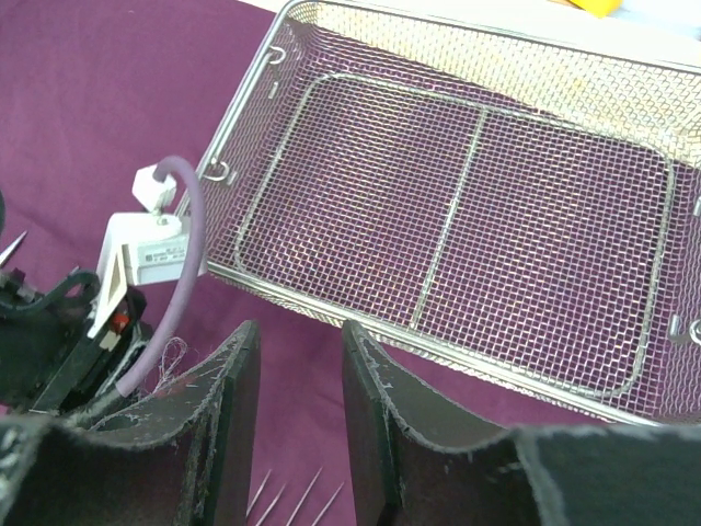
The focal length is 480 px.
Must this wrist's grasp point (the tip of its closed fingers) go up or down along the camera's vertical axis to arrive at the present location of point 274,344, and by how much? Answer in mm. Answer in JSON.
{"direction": "down", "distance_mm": 40}

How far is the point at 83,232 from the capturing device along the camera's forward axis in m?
0.399

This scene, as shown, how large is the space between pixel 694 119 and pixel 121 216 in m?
0.417

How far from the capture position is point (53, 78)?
0.467 meters

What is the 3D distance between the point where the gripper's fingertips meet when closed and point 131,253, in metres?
0.122

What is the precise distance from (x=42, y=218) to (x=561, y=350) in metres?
0.445

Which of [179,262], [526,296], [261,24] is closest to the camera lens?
[179,262]

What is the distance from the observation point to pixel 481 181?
39.6 cm

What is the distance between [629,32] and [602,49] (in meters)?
0.124

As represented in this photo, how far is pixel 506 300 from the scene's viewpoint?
0.360 m

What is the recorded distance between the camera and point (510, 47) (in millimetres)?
387

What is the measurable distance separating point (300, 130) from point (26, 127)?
279 mm

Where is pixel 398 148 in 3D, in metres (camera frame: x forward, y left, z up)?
(0.412, -0.040, 0.098)

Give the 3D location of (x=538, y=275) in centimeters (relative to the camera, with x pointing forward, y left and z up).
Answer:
(36.6, -14.0, -0.9)

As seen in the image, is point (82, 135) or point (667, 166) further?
point (82, 135)

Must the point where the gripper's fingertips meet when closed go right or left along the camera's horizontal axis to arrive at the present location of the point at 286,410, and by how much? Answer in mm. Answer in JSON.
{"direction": "left", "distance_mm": 31}

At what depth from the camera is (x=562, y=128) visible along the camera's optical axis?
41.0 cm

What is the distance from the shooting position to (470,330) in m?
0.354

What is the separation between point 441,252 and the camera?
0.376m

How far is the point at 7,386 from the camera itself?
0.712 ft

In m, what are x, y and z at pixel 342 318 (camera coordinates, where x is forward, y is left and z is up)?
(0.307, 0.006, -0.036)

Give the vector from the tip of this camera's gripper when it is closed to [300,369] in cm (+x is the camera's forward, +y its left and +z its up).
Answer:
(20.0, 2.2, -5.7)

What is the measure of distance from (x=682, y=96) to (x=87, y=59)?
0.540 meters

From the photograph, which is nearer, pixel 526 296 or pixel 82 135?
pixel 526 296

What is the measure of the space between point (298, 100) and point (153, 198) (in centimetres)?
22.5

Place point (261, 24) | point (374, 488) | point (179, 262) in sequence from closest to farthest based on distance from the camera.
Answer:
point (374, 488) → point (179, 262) → point (261, 24)

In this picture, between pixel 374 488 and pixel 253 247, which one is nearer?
pixel 374 488
